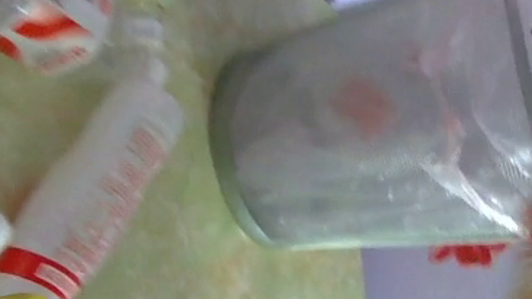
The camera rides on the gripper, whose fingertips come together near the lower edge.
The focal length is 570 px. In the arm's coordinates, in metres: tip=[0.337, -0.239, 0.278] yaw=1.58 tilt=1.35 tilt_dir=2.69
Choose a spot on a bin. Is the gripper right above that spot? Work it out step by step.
Bin: pixel (355, 140)
Where the gripper would land: left of the picture
Error right in the picture ≈ 0.290 m
Error up in the picture ≈ 0.197 m
Picture right, in the arm's axes = (cos(yaw), sin(yaw)) = (cos(1.58), sin(1.58)) = (-0.009, 1.000)
Picture up, in the arm's axes = (-sin(yaw), cos(yaw)) = (-1.000, -0.009)
Move = error right × picture right + error up × picture up = 0.290 × (-0.009, 1.000) + 0.197 × (-1.000, -0.009) = (-0.200, 0.288) m
Goal = tip + move = (0.337, -0.239) + (-0.200, 0.288) = (0.137, 0.049) m
Length of the move = √((-0.200)² + 0.288²) = 0.351 m
Lined up (within 0.02 m)? 0.351 ≥ 0.02, so no
